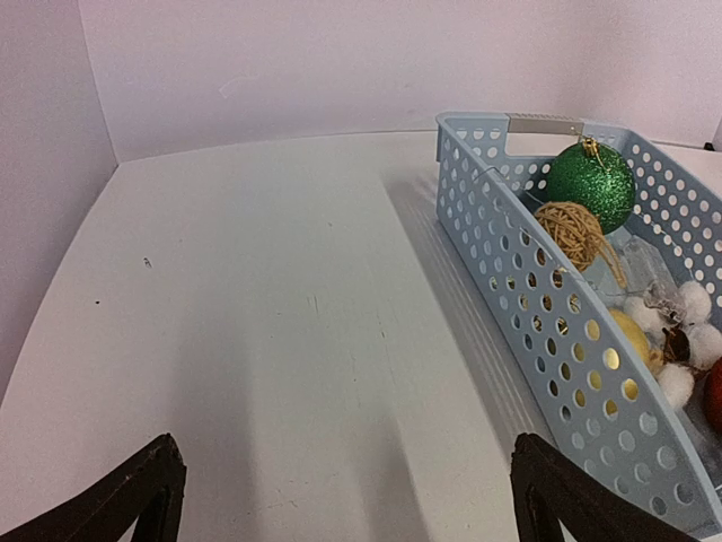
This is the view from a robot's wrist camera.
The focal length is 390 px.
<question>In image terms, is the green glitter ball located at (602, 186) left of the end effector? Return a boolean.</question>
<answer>False</answer>
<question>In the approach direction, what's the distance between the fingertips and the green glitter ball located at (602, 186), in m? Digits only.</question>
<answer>0.179</answer>
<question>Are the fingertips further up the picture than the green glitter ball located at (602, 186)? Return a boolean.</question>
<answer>False</answer>
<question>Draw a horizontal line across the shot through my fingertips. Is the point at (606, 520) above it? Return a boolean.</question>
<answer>False</answer>
